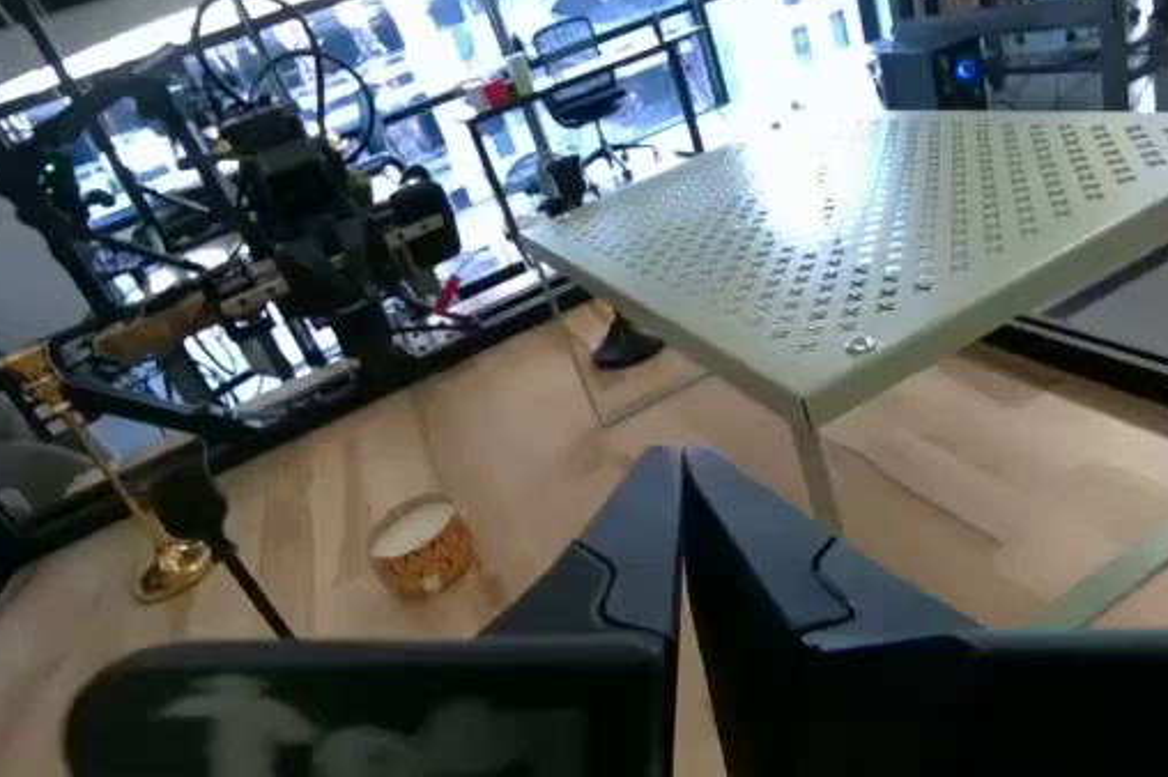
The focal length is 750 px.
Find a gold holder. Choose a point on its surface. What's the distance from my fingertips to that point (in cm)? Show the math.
Where the fingertips would meet: pixel (695, 487), depth: about 10.9 cm
Gold holder: pixel (178, 568), depth: about 54.8 cm
Ahead = object depth - fingertip depth = 54.8 - 10.9 = 43.9 cm
Right of the fingertips: about -33.8 cm
Down from the fingertips: about 13.6 cm
Distance = sqrt(ahead^2 + right^2 + down^2) = sqrt(43.9^2 + (-33.8)^2 + 13.6^2) = 57.0 cm
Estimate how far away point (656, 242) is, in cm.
38.5
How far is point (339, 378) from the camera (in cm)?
76.0
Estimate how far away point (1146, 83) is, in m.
3.126
